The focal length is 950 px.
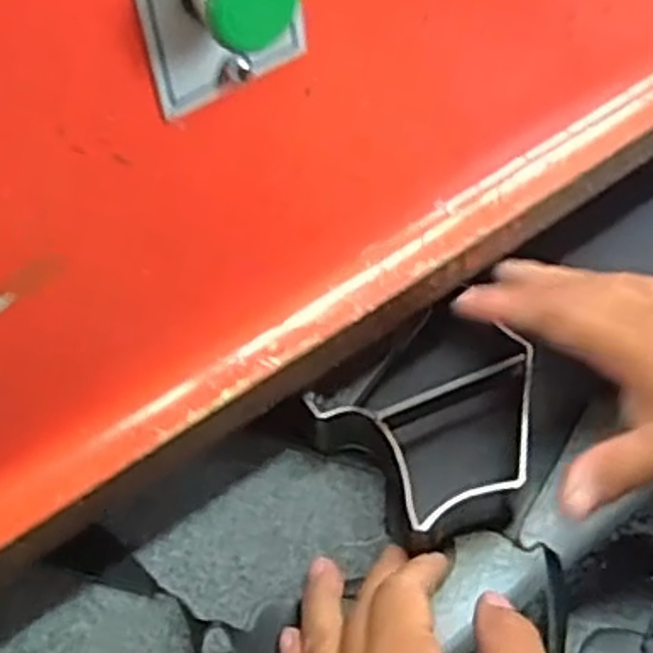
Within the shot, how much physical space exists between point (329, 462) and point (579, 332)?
0.133 metres

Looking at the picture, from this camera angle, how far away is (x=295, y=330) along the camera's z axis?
1.389ft

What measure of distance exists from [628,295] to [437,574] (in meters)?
0.169

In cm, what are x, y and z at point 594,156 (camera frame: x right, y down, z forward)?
(13.7, -8.7, 48.7)

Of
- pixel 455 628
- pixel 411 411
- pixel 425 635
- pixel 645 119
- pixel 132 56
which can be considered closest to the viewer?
pixel 132 56

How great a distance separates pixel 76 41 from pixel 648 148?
33.3 cm

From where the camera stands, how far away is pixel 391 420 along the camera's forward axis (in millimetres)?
434

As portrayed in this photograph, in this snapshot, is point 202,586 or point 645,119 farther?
point 645,119

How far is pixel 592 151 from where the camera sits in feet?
1.597

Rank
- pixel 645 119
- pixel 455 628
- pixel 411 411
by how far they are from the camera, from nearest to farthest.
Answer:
pixel 455 628
pixel 411 411
pixel 645 119

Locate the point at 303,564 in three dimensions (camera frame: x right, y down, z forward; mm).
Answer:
(-10, 107, 425)

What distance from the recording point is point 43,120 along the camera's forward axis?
11.91 inches

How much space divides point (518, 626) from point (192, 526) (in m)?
0.161

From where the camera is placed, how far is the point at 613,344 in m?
0.414

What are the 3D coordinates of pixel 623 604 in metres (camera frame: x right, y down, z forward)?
(0.137, 0.129, 0.437)

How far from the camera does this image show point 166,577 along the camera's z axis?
1.388 feet

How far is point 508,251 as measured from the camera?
48.0 cm

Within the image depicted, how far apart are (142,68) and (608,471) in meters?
0.239

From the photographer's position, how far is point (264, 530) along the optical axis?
437mm

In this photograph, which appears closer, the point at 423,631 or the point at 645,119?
the point at 423,631

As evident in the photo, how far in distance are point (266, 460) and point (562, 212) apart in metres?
0.197

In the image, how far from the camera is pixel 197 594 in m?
0.418
